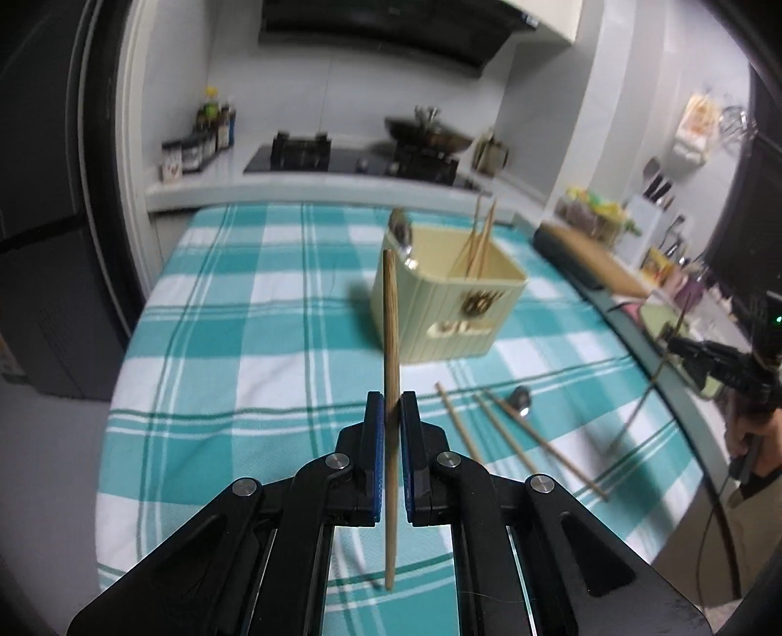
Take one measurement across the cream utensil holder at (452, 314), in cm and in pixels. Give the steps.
True size ≈ 17.4 cm
Opposite edges: (449, 228), (469, 356)
Size in pixels = √((469 − 449)² + (356 − 228)²) = 130 px
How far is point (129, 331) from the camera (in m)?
0.64
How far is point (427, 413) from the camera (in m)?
0.32
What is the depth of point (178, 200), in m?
0.54
